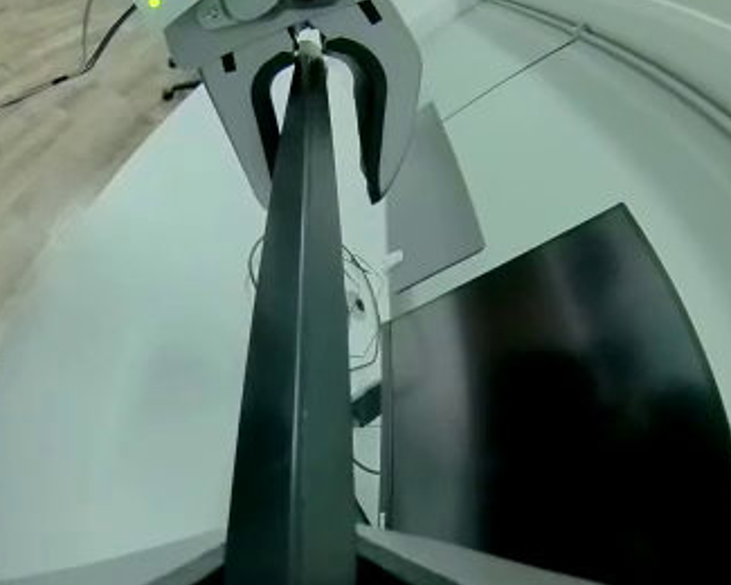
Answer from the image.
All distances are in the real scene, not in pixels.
**Question:** So how far is the spot at column 165, row 374 from the spot at column 585, row 237? Roughly is fine.
**Answer:** Around 514 millimetres, point to point.

**Question:** How far off is the spot at column 86, row 115 from the spot at column 111, row 140? Roughly is fine.
**Answer:** Best guess: 255 millimetres.

**Question:** What distance is the spot at column 295, row 106 from the camera at? Roughly is fine.
**Answer:** Around 154 millimetres.

**Question:** Let me know the depth of the spot at column 75, row 559. Roughly is fine.
**Answer:** Close to 170 millimetres.

**Question:** How far off is the spot at column 111, row 140 from whoever took this picture? Roughly is fine.
**Answer:** Around 1645 millimetres.

**Question:** Let me know whether the spot at column 495, row 320 is farther from the camera than 300 millimetres. Answer yes or no.
**Answer:** yes

**Question:** Looking at this photo, what's the depth of the spot at column 86, row 115? Roughly is fine.
**Answer:** Roughly 1585 millimetres from the viewpoint.

